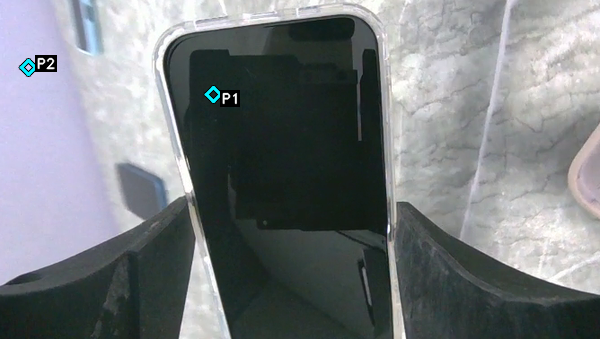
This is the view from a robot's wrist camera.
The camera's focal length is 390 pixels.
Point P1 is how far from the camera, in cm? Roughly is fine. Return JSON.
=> {"estimate_cm": 12}
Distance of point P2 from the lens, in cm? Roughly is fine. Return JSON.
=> {"estimate_cm": 67}
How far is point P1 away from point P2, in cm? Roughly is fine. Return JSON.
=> {"estimate_cm": 71}
